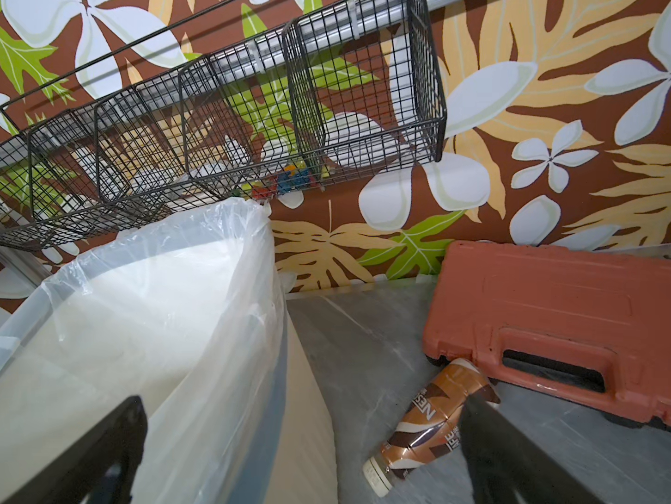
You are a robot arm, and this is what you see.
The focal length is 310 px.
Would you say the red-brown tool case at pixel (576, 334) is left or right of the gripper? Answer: Right
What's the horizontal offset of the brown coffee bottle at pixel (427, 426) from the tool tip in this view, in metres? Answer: Right by 0.14 metres
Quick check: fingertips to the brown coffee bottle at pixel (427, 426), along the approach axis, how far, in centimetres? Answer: About 14 centimetres
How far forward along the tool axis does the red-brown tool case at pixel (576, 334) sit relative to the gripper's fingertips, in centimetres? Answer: About 19 centimetres
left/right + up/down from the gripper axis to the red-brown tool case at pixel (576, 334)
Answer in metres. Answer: Right by 0.31 metres and down by 0.16 metres
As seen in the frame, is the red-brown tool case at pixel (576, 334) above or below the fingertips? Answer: Above
